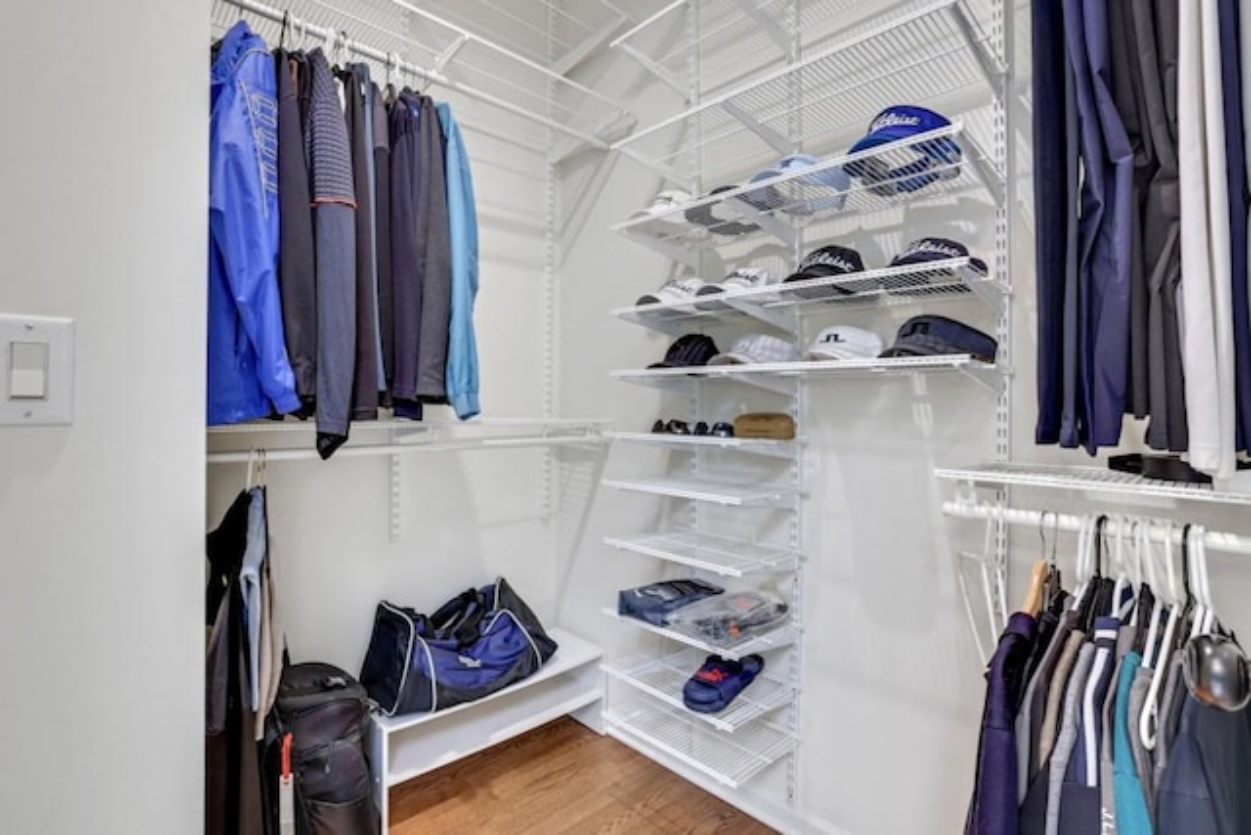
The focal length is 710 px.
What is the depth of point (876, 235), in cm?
165.1
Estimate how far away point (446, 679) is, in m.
1.867
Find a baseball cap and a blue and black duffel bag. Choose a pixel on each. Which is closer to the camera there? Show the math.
Baseball cap: at (941, 339), depth ≈ 133.1 cm
Blue and black duffel bag: at (452, 650), depth ≈ 193.4 cm
Compare the depths: 133.1 < 193.4
Closer to the camera: baseball cap
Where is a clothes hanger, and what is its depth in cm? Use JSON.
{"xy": [1164, 652], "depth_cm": 95.5}
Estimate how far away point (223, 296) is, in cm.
135.0
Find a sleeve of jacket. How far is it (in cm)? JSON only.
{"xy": [253, 221], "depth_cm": 134.6}
